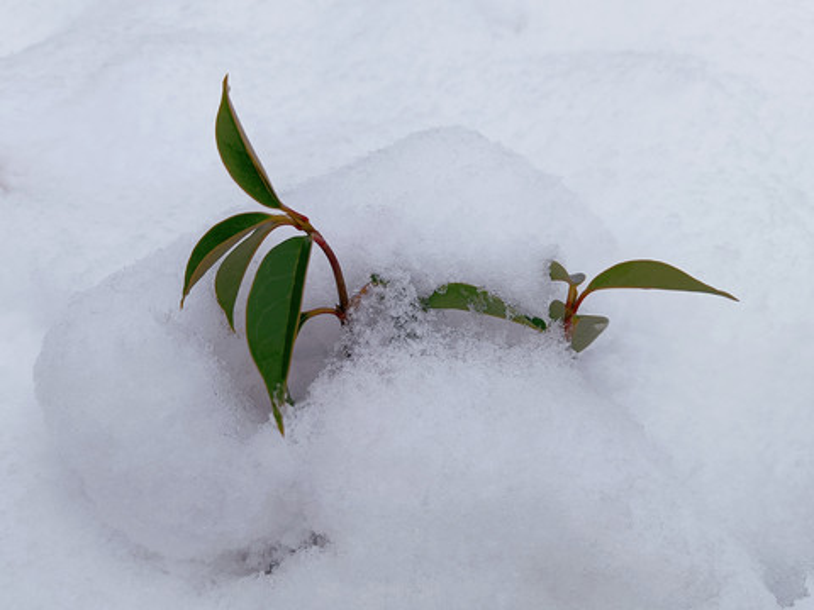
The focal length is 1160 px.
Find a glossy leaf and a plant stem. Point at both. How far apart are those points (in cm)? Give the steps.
Glossy leaf: at (277, 316), depth ≈ 45.1 cm
Plant stem: at (336, 275), depth ≈ 50.8 cm
Gap in the image plane ≈ 2.6 cm
Depth gap = 50.8 - 45.1 = 5.7 cm
Straight-line distance = sqrt(gap in the image plane^2 + depth gap^2) = sqrt(2.6^2 + 5.7^2) = 6.3 cm
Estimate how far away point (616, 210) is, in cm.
63.3
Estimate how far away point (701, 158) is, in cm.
65.3
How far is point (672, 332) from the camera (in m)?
0.582
